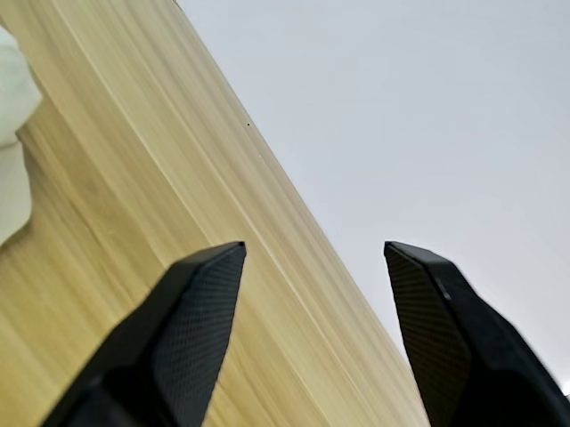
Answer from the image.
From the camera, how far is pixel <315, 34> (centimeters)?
53.5cm
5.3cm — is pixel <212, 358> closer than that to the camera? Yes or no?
No
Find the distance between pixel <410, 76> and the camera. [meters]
0.536m
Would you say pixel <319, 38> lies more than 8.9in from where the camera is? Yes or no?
Yes
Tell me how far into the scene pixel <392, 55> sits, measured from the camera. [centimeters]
53.1cm
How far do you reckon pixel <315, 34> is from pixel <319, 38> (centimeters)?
1.1cm
